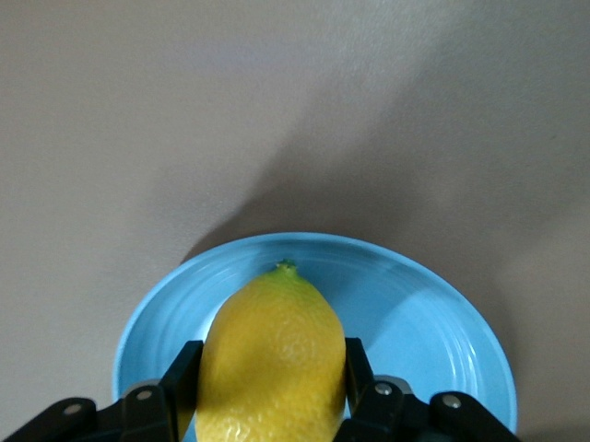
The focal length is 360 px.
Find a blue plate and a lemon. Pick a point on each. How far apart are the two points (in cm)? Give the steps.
Blue plate: pixel (422, 333), depth ≈ 17.1 cm
Lemon: pixel (271, 372), depth ≈ 11.9 cm
Difference in the image plane ≈ 6.9 cm
Depth difference = 17.1 - 11.9 = 5.2 cm
Total distance = √(difference in the image plane² + depth difference²) = √(6.9² + 5.2²) = 8.6 cm
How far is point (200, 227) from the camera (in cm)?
17.9
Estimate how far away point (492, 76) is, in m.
0.147
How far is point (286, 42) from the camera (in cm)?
15.1
